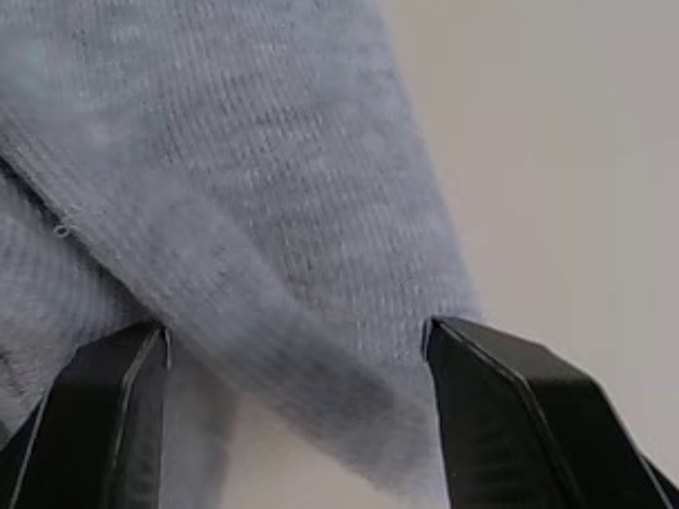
(1) What's the distance from my viewpoint to the spot at (349,306)? Use a full sentence.
Solution: The estimated depth of the spot at (349,306) from the camera is 11.2 cm.
(2) Along the viewing direction, how far away is the spot at (588,505)? Use a full sentence.
Solution: In camera coordinates, the spot at (588,505) has a depth of 6.5 cm.
(3) the depth at the spot at (403,217)? Use a full sentence.
Solution: The estimated depth of the spot at (403,217) from the camera is 12.2 cm.
